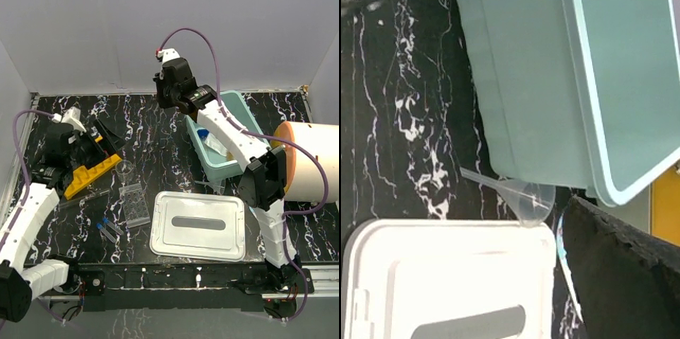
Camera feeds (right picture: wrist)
Q: Check whether the distance from the camera to the spot at (673, 85) is below 300 millimetres. True or false?
A: false
Q: What distance separates the spot at (437, 77) from the camera?
A: 444 millimetres
Q: does the spot at (346, 162) sit further than 300 millimetres away from the lens
True or false?
A: true
Q: The spot at (562, 16) or the spot at (464, 17): which one is farther away from the camera?
A: the spot at (464, 17)
Q: Can you tell how far the spot at (482, 176) is from the camera?
A: 478 millimetres
Q: does the camera sit more than 600 millimetres from the spot at (533, 131)
True or false?
A: false
